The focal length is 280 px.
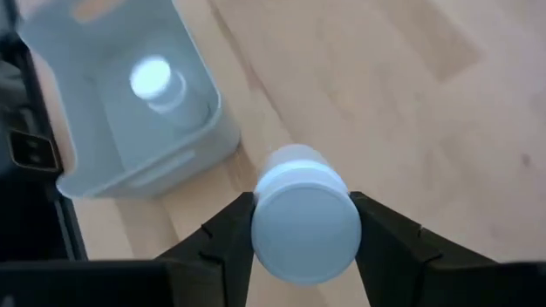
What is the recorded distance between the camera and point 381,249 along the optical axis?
76 mm

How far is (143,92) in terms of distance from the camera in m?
0.23

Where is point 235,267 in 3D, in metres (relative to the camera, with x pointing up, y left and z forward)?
(-0.028, 0.009, 0.070)

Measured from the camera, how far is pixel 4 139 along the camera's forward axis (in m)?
0.26

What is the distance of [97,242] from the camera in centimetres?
27.9

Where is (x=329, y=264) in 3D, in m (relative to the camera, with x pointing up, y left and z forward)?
(-0.036, -0.018, 0.092)

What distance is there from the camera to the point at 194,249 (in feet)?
0.20

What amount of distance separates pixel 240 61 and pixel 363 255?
267 millimetres

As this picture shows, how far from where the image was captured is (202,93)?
0.906 ft

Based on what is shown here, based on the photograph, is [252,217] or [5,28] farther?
[5,28]

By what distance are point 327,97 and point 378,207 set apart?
0.21 metres

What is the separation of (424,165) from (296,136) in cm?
11.8

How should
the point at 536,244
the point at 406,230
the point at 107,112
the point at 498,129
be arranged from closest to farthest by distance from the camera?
the point at 406,230 < the point at 536,244 < the point at 498,129 < the point at 107,112

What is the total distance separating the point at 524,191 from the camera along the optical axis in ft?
0.75

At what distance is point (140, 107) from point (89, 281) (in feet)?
1.03

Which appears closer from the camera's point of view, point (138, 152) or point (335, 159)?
point (335, 159)

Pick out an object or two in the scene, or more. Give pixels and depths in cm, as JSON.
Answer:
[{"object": "white pill bottle", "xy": [303, 221], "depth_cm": 9.1}]

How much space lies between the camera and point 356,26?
0.979ft
